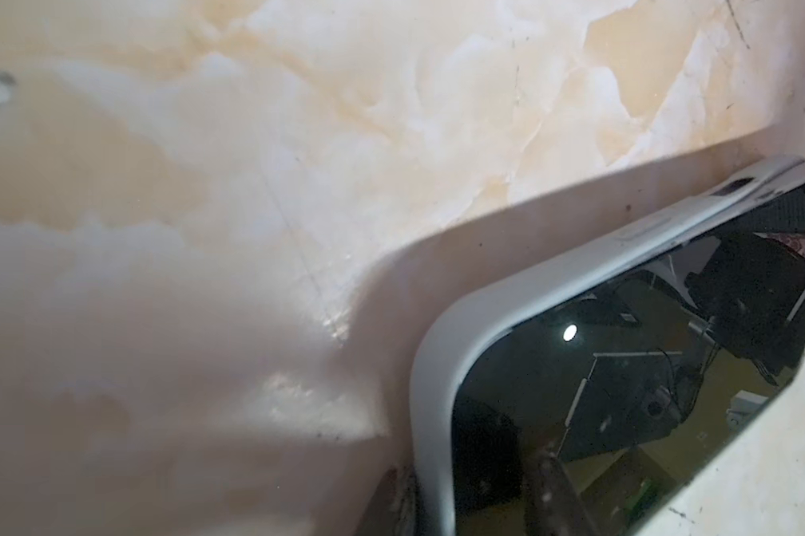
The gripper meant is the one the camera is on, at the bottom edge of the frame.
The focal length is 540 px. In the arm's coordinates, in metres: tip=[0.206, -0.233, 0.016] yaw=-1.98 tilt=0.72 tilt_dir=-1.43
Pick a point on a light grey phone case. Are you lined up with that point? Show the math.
Light grey phone case: at (431, 367)
Going straight down, the gripper lands at: (464, 502)
Gap right in the picture ≈ -0.008 m
Gap up in the picture ≈ 0.025 m
Picture right, in the arm's axes = (cos(yaw), sin(yaw)) = (cos(-1.98), sin(-1.98)) = (-0.398, -0.917)
Picture up, in the arm's axes = (-sin(yaw), cos(yaw)) = (0.917, -0.398)
Move = gap right × picture right + gap up × picture up = -0.008 × (-0.398, -0.917) + 0.025 × (0.917, -0.398) = (0.026, -0.003) m
Target = tip + move = (0.206, -0.233) + (0.026, -0.003) = (0.232, -0.236) m
Distance to move = √(0.026² + (-0.003)²) = 0.026 m
Lined up (within 0.02 m)? 0.026 ≥ 0.02, so no
